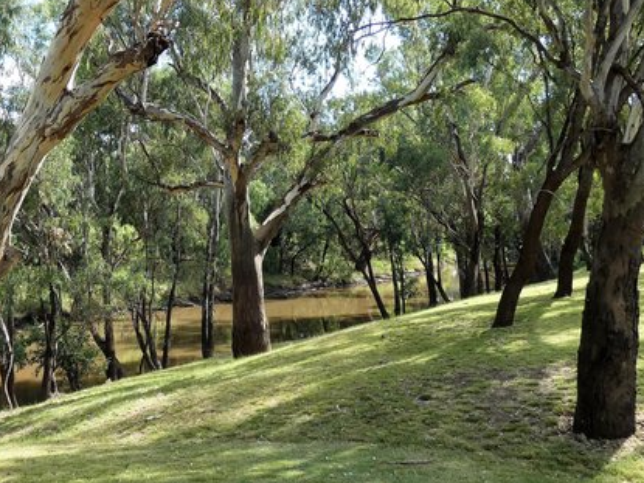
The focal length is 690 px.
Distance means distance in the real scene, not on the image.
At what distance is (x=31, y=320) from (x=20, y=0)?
12307mm

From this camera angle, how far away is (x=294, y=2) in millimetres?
14149

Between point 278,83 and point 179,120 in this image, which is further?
point 278,83

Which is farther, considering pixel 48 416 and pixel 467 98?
pixel 467 98

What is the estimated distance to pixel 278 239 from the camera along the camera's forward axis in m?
39.5

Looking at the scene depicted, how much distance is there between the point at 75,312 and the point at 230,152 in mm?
6659

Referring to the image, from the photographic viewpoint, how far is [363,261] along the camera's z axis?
2674cm

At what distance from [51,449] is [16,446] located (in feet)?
3.55

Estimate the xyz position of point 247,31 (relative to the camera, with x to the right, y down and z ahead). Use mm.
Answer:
(-1534, -4303, 13840)

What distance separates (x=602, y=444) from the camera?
671 centimetres

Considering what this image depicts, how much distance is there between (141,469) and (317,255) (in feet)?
110

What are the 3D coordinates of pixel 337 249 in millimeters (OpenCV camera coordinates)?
(695, 375, 37220)

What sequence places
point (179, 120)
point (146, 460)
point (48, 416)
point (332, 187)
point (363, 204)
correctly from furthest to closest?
point (363, 204) > point (332, 187) > point (179, 120) > point (48, 416) > point (146, 460)

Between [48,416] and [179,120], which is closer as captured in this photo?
[48,416]

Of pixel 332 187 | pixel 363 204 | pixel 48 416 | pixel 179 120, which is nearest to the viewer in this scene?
pixel 48 416

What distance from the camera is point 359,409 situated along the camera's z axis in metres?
8.26

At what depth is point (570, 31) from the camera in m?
12.5

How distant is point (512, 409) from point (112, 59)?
5.78m

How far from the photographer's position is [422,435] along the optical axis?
729cm

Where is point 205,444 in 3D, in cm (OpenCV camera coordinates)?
(-127, 218, 740)

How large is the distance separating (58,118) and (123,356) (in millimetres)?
20812

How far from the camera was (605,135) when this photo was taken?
23.5ft

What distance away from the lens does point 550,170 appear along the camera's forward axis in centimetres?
1239
